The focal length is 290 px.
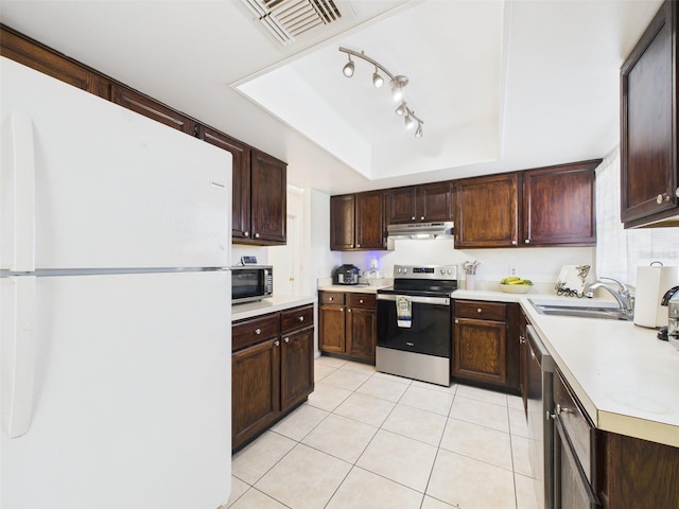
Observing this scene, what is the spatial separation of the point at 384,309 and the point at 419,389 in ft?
2.75

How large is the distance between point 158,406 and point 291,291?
2.65m

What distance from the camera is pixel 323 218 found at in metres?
3.80

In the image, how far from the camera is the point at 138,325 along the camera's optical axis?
985 mm

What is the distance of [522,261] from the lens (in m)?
3.06

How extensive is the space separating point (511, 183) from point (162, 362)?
3164mm

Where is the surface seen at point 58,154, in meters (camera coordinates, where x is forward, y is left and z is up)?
(0.80, 0.79, 0.28)

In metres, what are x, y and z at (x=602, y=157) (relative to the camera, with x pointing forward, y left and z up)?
(2.48, -2.27, 0.84)

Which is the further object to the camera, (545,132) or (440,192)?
(440,192)

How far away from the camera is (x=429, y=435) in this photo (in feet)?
6.63

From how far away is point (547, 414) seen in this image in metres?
1.20

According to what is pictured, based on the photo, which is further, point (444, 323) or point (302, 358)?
point (444, 323)

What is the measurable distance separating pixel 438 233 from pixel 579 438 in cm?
249

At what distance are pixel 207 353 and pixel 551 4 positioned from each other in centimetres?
189

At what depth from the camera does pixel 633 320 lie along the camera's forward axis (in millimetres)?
1496

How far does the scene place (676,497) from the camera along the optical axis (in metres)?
0.62

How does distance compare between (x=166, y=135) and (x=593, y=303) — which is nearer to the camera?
(x=166, y=135)

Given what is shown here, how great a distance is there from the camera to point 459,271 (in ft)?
10.8

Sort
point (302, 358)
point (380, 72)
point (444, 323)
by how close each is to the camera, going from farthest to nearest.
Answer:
point (444, 323), point (302, 358), point (380, 72)

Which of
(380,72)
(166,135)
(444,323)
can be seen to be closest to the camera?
(166,135)

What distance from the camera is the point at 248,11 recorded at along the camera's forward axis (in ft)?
3.65

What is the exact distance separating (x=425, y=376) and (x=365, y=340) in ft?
2.47

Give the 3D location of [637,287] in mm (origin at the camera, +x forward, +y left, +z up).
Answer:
(1431, -1484, -167)
